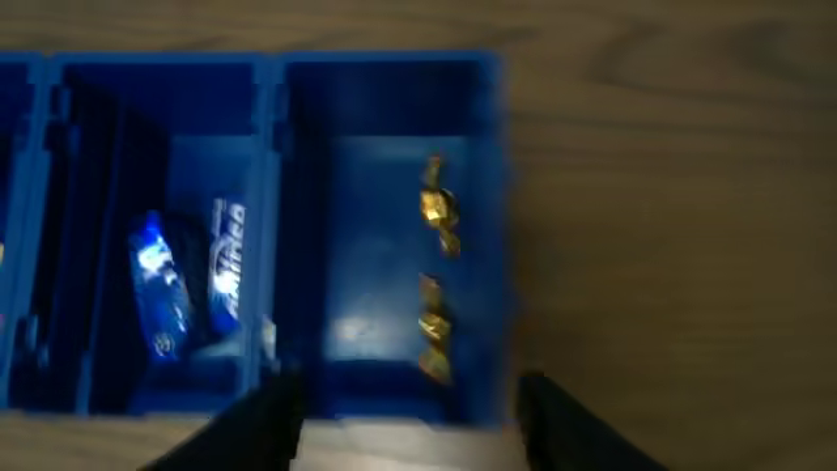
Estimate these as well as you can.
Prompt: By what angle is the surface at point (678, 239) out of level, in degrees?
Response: 0

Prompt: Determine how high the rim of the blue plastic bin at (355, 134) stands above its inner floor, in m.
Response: 0.079

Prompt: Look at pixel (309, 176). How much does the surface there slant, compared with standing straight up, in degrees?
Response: 2

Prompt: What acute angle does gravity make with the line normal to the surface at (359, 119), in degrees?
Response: 86

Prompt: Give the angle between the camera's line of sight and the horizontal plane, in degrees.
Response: 81

